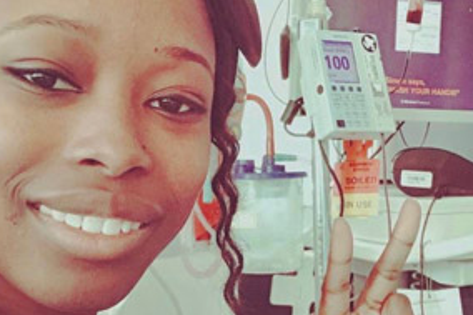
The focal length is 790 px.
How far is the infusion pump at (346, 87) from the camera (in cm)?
79.1
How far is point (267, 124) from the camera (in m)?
0.843
